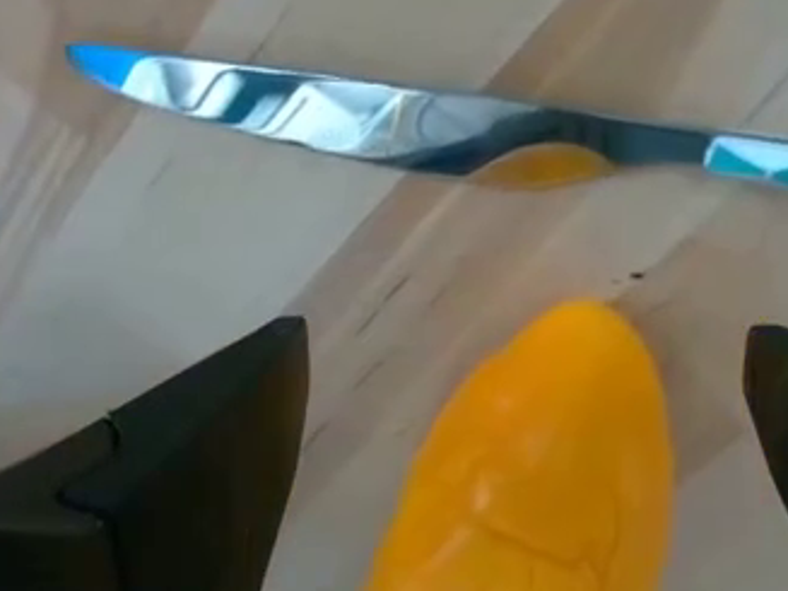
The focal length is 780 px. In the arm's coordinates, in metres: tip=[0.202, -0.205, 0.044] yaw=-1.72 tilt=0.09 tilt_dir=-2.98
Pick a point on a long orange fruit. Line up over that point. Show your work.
Long orange fruit: at (528, 471)
Going straight down, the gripper lands at: (504, 219)
Offset right in the image ≈ 0.001 m
Offset up in the image ≈ -0.026 m
Image right, in the arm's axes = (cos(yaw), sin(yaw)) = (cos(-1.72), sin(-1.72)) = (-0.149, -0.989)
Image up, in the arm's axes = (-sin(yaw), cos(yaw)) = (0.989, -0.149)
Move = offset right · image right + offset up · image up = 0.001 · (-0.149, -0.989) + (-0.026) · (0.989, -0.149) = (-0.026, 0.003) m
Target = tip + move = (0.202, -0.205) + (-0.026, 0.003) = (0.176, -0.202) m
Distance to move = √((-0.026)² + 0.003²) = 0.026 m
Lined up before the move (within 0.02 m)? 0.026 ≥ 0.02, so no
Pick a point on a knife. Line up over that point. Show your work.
Knife: at (644, 148)
Going straight down, the gripper lands at: (504, 219)
Offset right in the image ≈ 0.024 m
Offset up in the image ≈ 0.016 m
Image right, in the arm's axes = (cos(yaw), sin(yaw)) = (cos(-1.72), sin(-1.72)) = (-0.149, -0.989)
Image up, in the arm's axes = (-sin(yaw), cos(yaw)) = (0.989, -0.149)
Move = offset right · image right + offset up · image up = 0.024 · (-0.149, -0.989) + 0.016 · (0.989, -0.149) = (0.012, -0.026) m
Target = tip + move = (0.202, -0.205) + (0.012, -0.026) = (0.214, -0.231) m
Distance to move = √(0.012² + (-0.026)²) = 0.029 m
Lined up before the move (within 0.02 m)? 0.029 ≥ 0.02, so no
